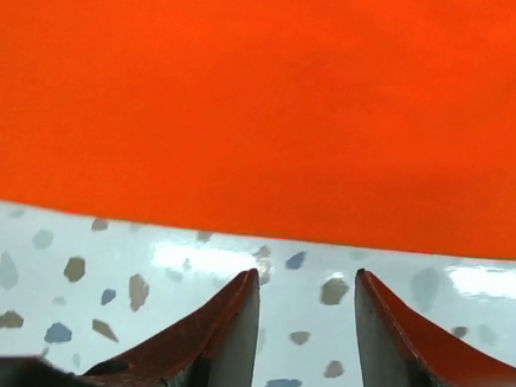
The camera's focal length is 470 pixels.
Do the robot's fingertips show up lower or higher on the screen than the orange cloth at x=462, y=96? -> In the photo, the robot's fingertips appear lower than the orange cloth at x=462, y=96.
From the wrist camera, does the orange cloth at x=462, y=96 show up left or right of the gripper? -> I'm going with right.
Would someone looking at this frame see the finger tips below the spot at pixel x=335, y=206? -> Yes.
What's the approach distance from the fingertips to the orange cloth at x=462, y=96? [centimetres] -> About 9.4 centimetres, forward only.
